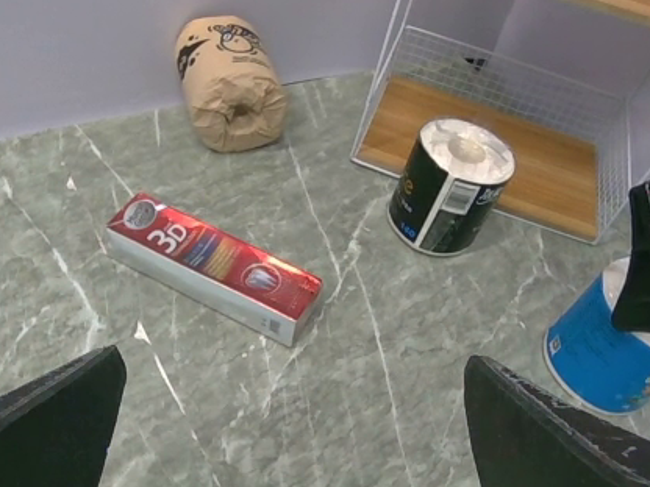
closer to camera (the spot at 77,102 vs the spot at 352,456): the spot at 352,456
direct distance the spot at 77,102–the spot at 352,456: 479 millimetres
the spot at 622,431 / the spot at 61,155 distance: 649 millimetres
